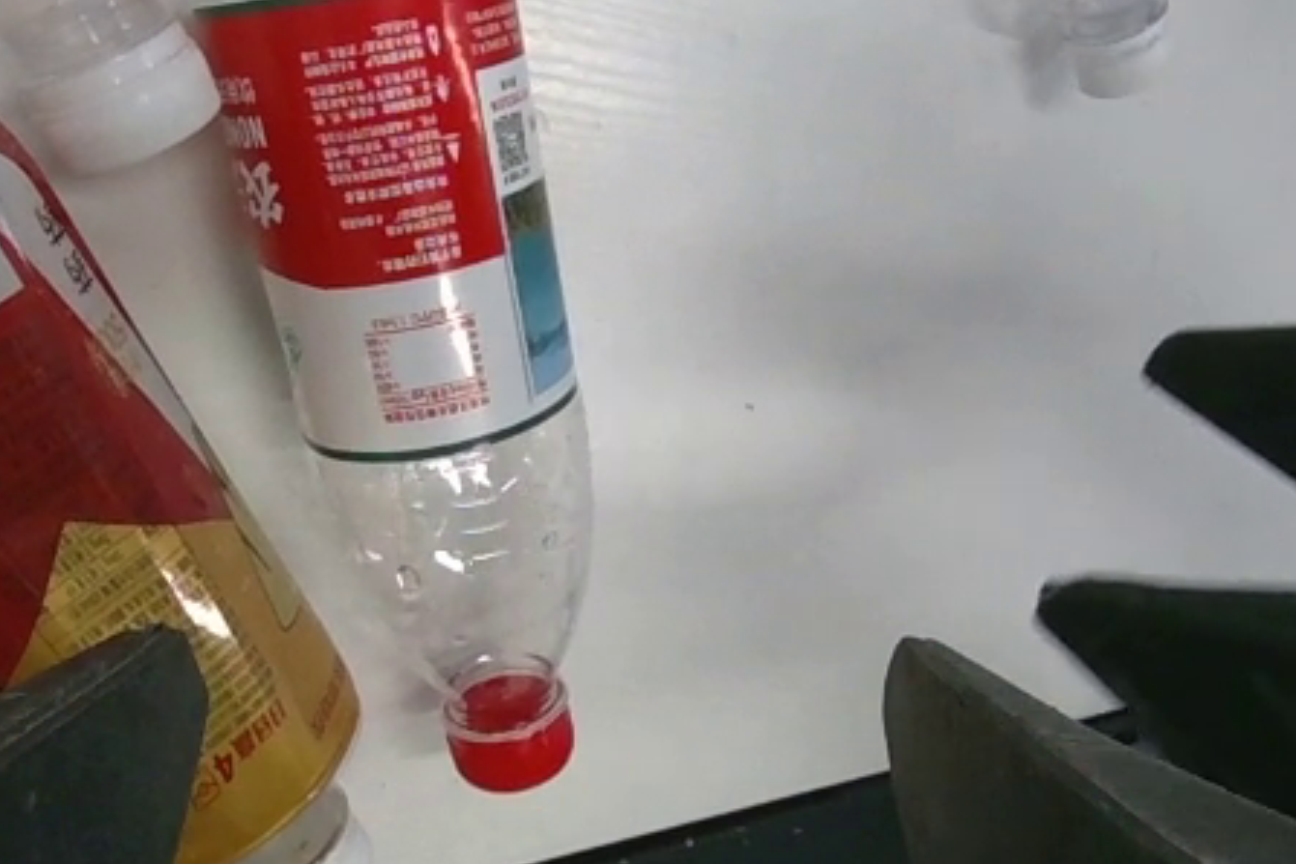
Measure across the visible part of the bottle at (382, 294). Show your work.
Real size ~ 5.8 cm
Edges: (274, 311), (555, 267)
Size in pixels = sqrt((555 - 274)**2 + (311 - 267)**2) = 284 px
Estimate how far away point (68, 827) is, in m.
0.112
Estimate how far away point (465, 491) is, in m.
0.266
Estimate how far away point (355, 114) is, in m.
0.232
